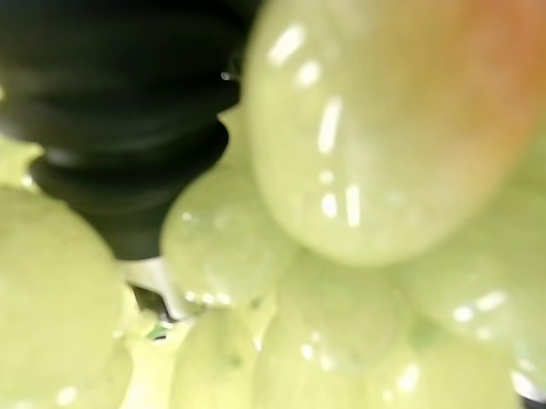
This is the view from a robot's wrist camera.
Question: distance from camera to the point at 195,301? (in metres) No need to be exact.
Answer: about 0.07 m

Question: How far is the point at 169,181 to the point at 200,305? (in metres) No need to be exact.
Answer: about 0.04 m

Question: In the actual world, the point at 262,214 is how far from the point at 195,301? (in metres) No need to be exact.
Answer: about 0.03 m

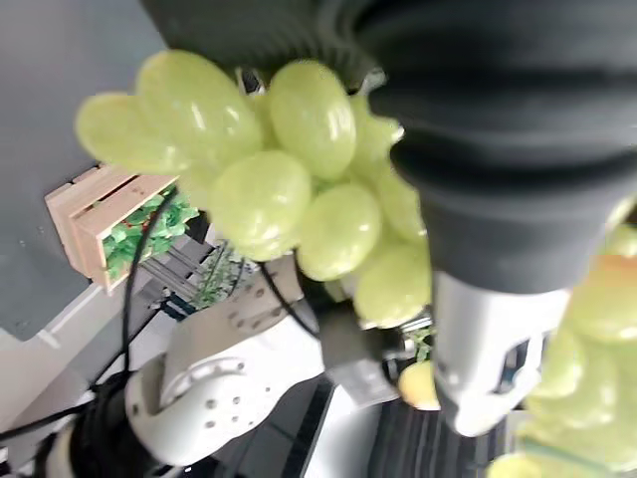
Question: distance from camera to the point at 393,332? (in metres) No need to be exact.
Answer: about 0.19 m

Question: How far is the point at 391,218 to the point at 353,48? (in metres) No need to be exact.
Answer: about 0.06 m

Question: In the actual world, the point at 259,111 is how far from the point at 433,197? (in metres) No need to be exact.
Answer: about 0.06 m

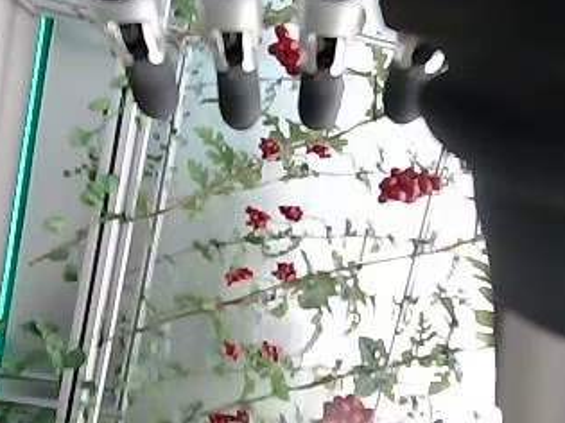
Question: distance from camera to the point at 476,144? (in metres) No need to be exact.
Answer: about 0.07 m

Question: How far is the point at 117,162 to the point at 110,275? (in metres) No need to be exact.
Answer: about 0.17 m

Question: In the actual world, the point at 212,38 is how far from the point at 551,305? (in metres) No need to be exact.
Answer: about 0.14 m

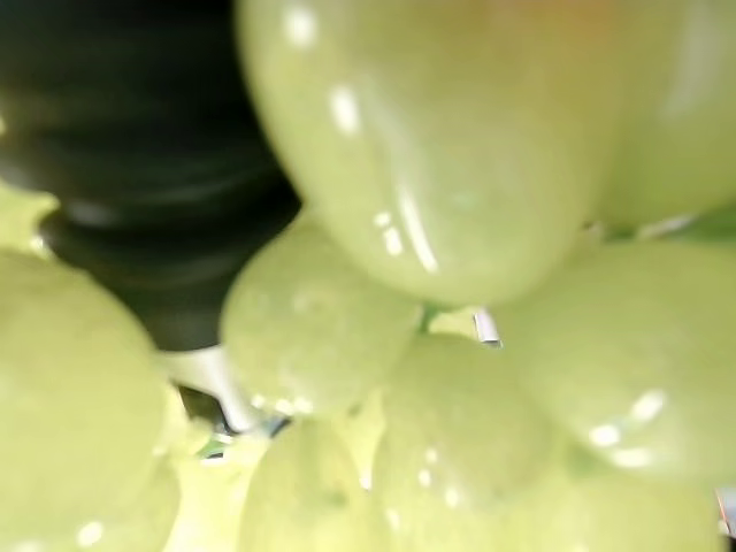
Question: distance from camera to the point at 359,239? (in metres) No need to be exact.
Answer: about 0.06 m

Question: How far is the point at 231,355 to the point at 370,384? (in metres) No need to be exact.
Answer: about 0.03 m

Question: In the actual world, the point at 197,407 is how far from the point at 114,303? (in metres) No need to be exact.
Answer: about 0.03 m

